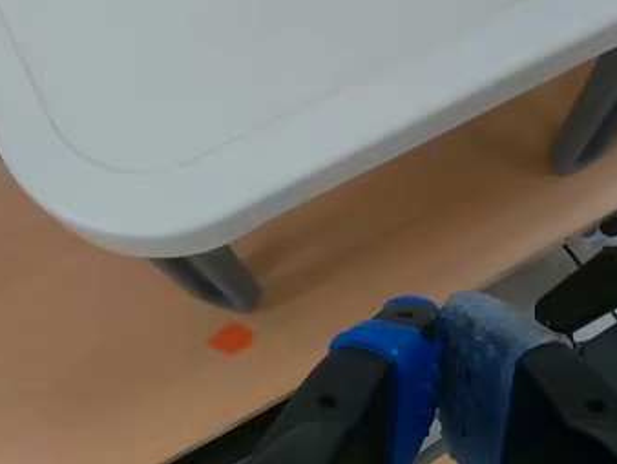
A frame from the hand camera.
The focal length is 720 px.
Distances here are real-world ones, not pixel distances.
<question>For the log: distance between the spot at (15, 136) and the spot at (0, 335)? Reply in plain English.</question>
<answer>That's roughly 25.6 centimetres.</answer>
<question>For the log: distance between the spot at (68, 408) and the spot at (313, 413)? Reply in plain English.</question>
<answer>That's roughly 41.1 centimetres.</answer>
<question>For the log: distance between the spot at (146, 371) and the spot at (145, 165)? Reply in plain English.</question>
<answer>That's roughly 23.6 centimetres.</answer>
